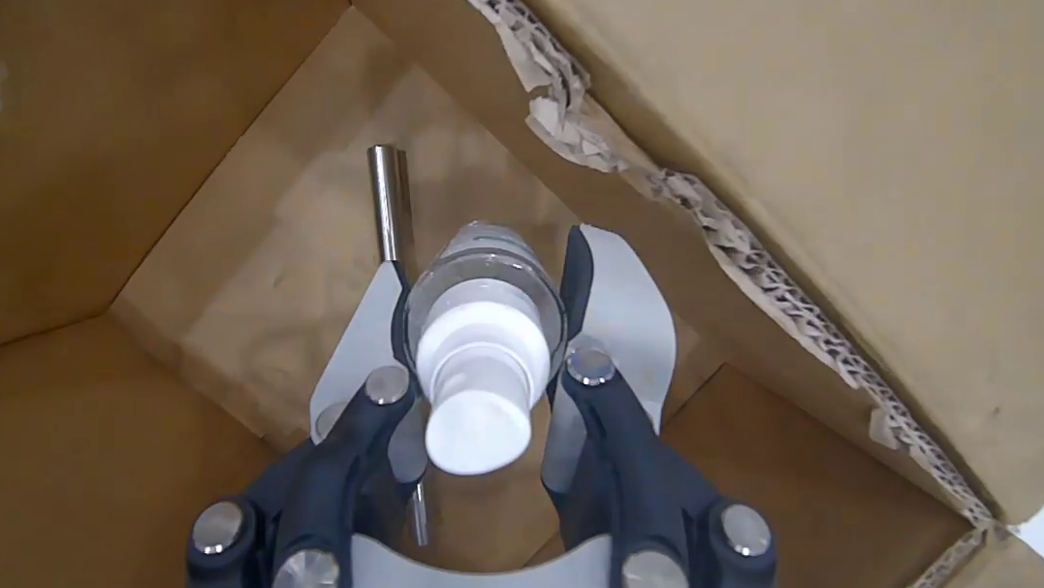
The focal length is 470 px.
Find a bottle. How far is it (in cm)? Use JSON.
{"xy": [484, 313], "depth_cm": 8.7}
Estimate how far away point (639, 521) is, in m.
0.07
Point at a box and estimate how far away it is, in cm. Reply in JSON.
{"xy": [776, 18], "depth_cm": 10.1}
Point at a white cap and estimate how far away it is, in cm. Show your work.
Position in the image: (484, 356)
Endpoints: (482, 279), (482, 473)
Size in pixels = 473 - 279 = 194 px
Physical size ≈ 3.5 cm
Depth = focal length · physical size / size in pixels = 470 · 3.5 / 194 = 8.5 cm
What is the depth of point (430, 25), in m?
0.15
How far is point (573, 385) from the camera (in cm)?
8.3
